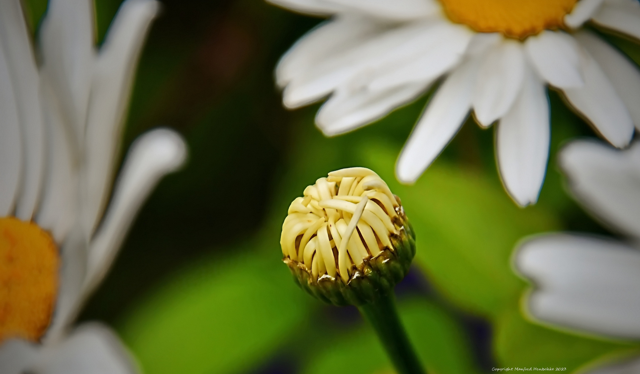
How far into the scene is the spot at pixel (208, 111), counting from the camera (inches)? Answer in a sentence.
Answer: The spot at pixel (208, 111) is at a depth of 3.9 in.
please estimate depth for the blurred white petal at (133, 194)
Use inches. Answer in a sentence.
Answer: The blurred white petal at (133, 194) lies at roughly 3.0 in from the camera.
Tell me how far into the scene the spot at pixel (313, 141) sits, measured from the camera. Use inches. Answer in a sentence.
Answer: Looking through the camera, the spot at pixel (313, 141) is about 3.6 in away.
From this vantage point, how far off is the spot at pixel (436, 306) (inches)? Answer in a sentence.
Answer: From the look of it, the spot at pixel (436, 306) is 3.4 in from the camera.
distance from camera to the spot at pixel (636, 90) (inches)? Answer in a sentence.
Answer: The z-distance from the camera to the spot at pixel (636, 90) is 2.9 in.
The blurred white petal at (133, 194) and the spot at pixel (313, 141): distance (inches)? Answer in a sentence.
Answer: The blurred white petal at (133, 194) and the spot at pixel (313, 141) are 0.9 in apart.
How far is it from the spot at pixel (208, 111) over to the spot at pixel (636, 90) (inches)? Answer in a sentence.
Answer: In the real scene, the spot at pixel (208, 111) and the spot at pixel (636, 90) are separated by 1.8 in, point to point.
